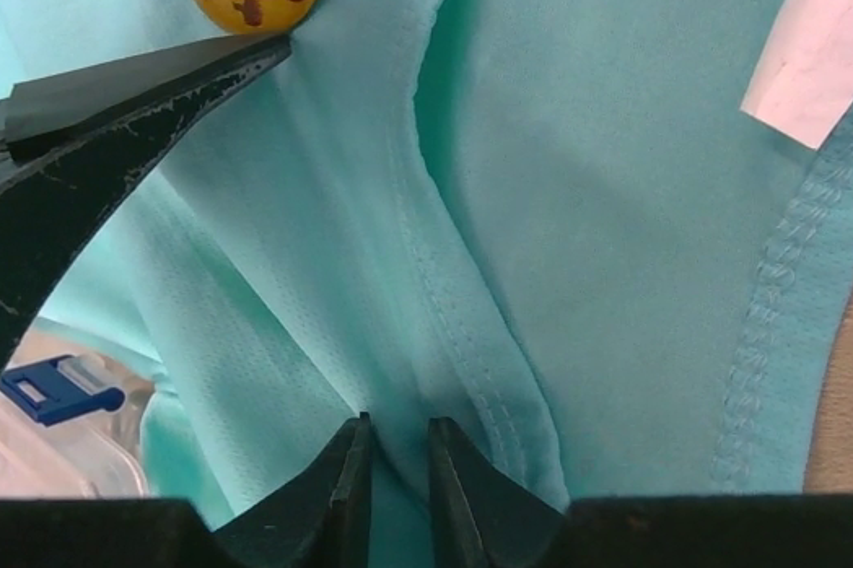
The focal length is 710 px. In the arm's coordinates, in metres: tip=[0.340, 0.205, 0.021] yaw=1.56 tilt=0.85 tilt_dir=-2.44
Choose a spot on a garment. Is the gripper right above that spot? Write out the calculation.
Garment: pixel (487, 230)
Spot straight below the gripper: (415, 418)
Error right in the image ≈ 0.015 m
Error up in the image ≈ 0.040 m
Image right, in the arm's axes = (cos(yaw), sin(yaw)) = (cos(1.56), sin(1.56)) = (0.011, 1.000)
Image up, in the arm's axes = (-sin(yaw), cos(yaw)) = (-1.000, 0.011)
Move = error right × image right + error up × image up = 0.015 × (0.011, 1.000) + 0.040 × (-1.000, 0.011) = (-0.040, 0.015) m
Goal = tip + move = (0.340, 0.205) + (-0.040, 0.015) = (0.300, 0.220) m
Distance to move = √((-0.040)² + 0.015²) = 0.043 m
Lined up (within 0.02 m)? 0.043 ≥ 0.02, so no
